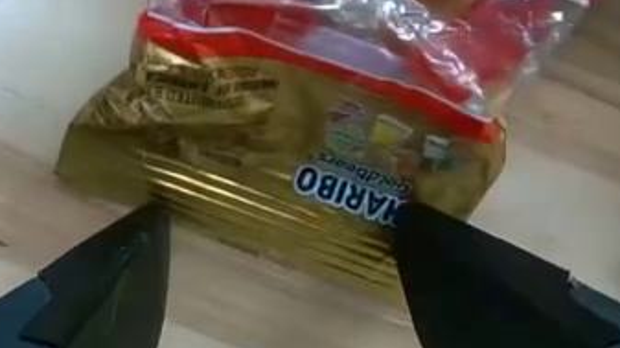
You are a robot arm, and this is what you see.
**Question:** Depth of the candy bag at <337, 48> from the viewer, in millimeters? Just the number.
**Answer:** 89

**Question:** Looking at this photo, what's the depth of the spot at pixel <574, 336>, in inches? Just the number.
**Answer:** 2.6

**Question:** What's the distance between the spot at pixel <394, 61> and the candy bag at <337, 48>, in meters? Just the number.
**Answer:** 0.009

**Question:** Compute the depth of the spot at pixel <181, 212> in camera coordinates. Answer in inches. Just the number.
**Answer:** 3.8

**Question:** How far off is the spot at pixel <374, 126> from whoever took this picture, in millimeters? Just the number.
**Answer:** 94

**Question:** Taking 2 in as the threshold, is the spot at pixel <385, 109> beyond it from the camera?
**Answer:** yes

